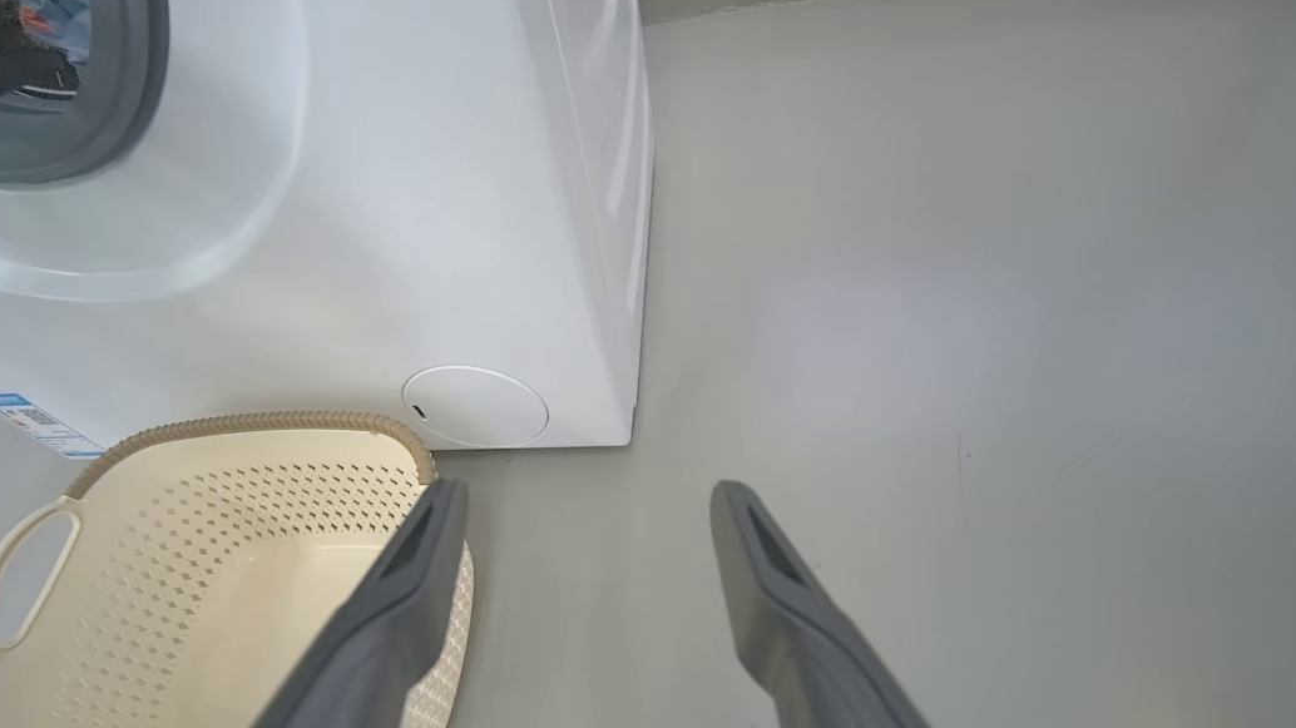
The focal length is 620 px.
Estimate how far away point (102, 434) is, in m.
0.525
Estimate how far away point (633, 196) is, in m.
0.471
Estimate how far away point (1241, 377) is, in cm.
39.4
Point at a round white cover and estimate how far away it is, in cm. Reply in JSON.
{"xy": [474, 405], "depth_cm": 42.4}
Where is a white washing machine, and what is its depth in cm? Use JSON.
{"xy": [421, 194], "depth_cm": 28.5}
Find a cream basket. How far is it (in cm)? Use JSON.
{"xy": [181, 599], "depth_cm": 45.1}
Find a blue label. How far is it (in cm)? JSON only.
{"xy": [25, 416], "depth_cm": 52.0}
